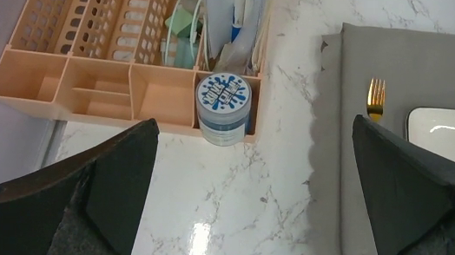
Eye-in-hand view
**Question:** So is the gold fork left of the fingers, or right of them? Answer in JSON.
**Answer:** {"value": "right"}

**Question:** What is the forward (approach-axis) distance from the jaw tips to the gold fork, in cm? Answer in JSON.
**Answer:** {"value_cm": 22.5}

